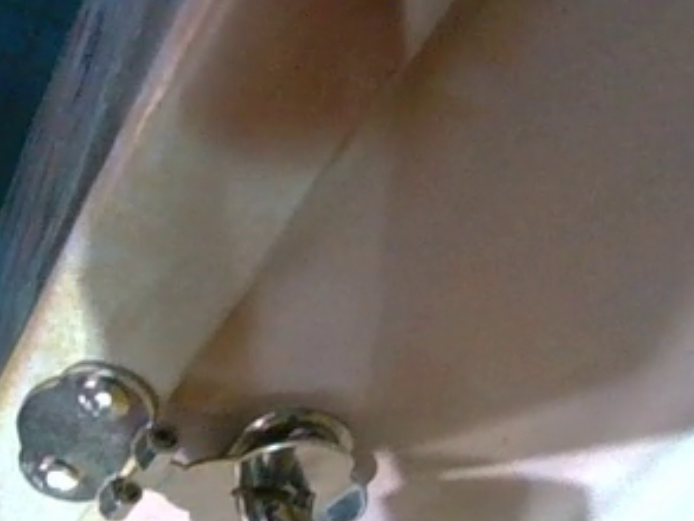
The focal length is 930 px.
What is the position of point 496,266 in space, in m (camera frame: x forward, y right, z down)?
(0.083, 0.013, 0.001)

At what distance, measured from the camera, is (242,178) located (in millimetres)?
72

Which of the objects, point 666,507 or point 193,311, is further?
point 666,507

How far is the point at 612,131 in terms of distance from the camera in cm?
7.4

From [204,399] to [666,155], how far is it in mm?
47

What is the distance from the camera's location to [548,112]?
0.072 metres

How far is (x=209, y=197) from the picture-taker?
7.3cm

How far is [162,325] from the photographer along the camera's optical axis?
82mm

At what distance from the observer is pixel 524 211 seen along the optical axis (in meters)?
0.079

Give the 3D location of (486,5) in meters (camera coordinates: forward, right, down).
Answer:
(0.065, 0.010, -0.018)

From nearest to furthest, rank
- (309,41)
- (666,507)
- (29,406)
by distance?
1. (309,41)
2. (29,406)
3. (666,507)

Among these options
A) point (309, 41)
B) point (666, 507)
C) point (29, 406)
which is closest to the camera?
point (309, 41)

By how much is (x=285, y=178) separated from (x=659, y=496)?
69 millimetres

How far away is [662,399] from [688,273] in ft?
0.062

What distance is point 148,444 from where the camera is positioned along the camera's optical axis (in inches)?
3.57

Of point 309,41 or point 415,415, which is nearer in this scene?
point 309,41

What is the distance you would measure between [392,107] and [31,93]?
0.656m

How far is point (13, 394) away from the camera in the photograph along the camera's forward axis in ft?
0.293

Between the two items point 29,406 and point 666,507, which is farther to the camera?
point 666,507

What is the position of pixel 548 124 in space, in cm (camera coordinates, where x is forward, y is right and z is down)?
(7.3, 1.6, -1.1)

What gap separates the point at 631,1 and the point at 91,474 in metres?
0.068

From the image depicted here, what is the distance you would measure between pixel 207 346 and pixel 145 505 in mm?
28

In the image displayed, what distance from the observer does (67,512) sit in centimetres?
10.4
